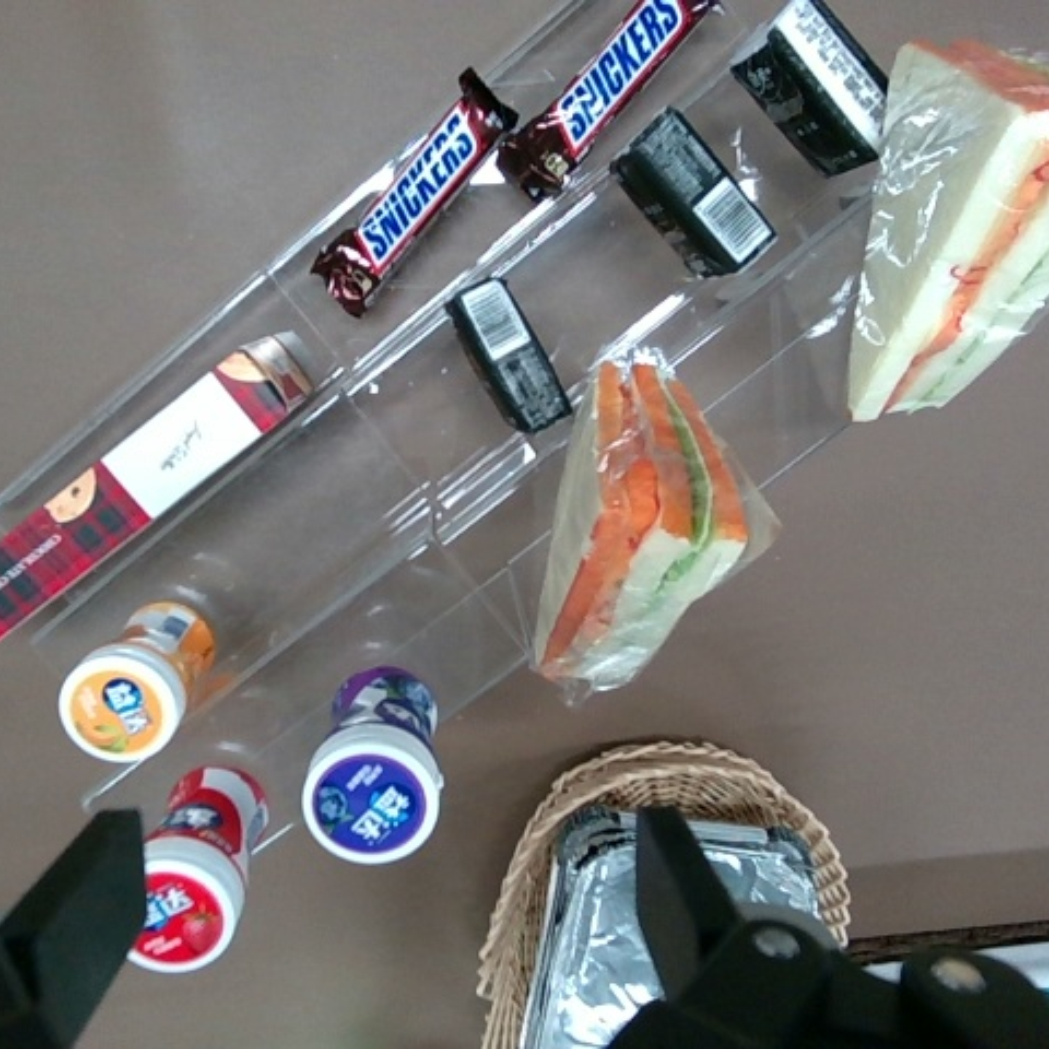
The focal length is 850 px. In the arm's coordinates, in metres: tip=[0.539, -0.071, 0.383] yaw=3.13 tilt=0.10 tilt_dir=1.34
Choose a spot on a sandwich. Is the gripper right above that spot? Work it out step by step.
Sandwich: pixel (643, 525)
Spot straight below the gripper: (451, 471)
Error right in the picture ≈ 0.074 m
Error up in the picture ≈ 0.020 m (as if seen from straight overhead; perspective puts the point's pixel below the landing spot)
Picture right, in the arm's axes = (cos(yaw), sin(yaw)) = (cos(3.13), sin(3.13)) = (-1.000, 0.012)
Picture up, in the arm's axes = (-sin(yaw), cos(yaw)) = (-0.012, -1.000)
Move = error right × picture right + error up × picture up = 0.074 × (-1.000, 0.012) + 0.020 × (-0.012, -1.000) = (-0.074, -0.019) m
Goal = tip + move = (0.539, -0.071) + (-0.074, -0.019) = (0.465, -0.090) m
Distance to move = √((-0.074)² + (-0.019)²) = 0.076 m
Lined up (within 0.02 m)? 0.076 ≥ 0.02, so no
